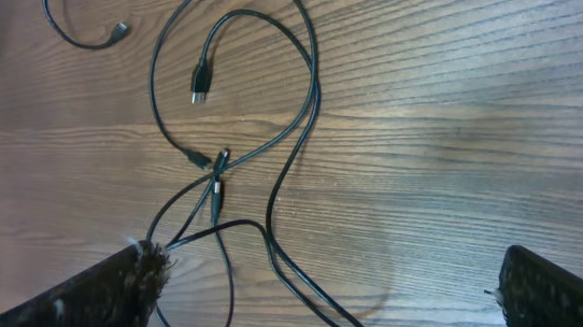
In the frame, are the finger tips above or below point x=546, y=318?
above

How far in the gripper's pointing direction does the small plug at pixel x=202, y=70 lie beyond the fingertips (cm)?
27.6 cm

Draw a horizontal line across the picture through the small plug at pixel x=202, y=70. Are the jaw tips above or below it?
below

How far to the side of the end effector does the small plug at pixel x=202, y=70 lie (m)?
left by 0.138 m

